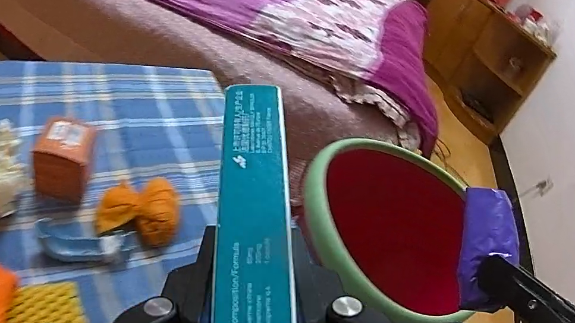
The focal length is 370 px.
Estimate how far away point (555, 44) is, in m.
1.728
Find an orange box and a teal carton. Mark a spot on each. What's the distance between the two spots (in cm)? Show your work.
Orange box: at (62, 157), depth ≈ 23.5 cm
Teal carton: at (254, 277), depth ≈ 8.3 cm
Offset in the image plane ≈ 14.1 cm
Depth offset = 23.5 - 8.3 = 15.2 cm
Straight-line distance = sqrt(offset in the image plane^2 + depth offset^2) = sqrt(14.1^2 + 15.2^2) = 20.7 cm
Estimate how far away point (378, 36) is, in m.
1.079
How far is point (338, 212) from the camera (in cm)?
49.7
